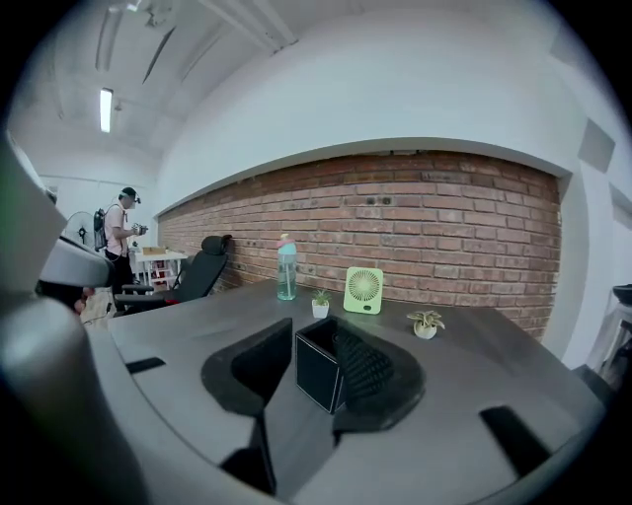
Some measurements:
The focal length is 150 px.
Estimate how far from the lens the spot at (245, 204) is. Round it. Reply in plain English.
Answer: Relative to the camera, the spot at (245, 204) sits at a depth of 1.03 m.
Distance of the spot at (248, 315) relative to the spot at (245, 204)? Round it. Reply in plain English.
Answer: The direct distance between the spot at (245, 204) and the spot at (248, 315) works out to 0.85 m.
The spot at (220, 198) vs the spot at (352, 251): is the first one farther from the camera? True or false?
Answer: true
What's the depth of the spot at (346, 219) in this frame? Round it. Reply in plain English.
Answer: Measured from the camera, the spot at (346, 219) is 0.71 m away.
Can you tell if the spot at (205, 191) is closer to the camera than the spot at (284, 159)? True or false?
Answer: false
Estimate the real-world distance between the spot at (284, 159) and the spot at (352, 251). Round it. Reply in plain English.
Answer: The estimated distance from the spot at (352, 251) to the spot at (284, 159) is 0.60 m.
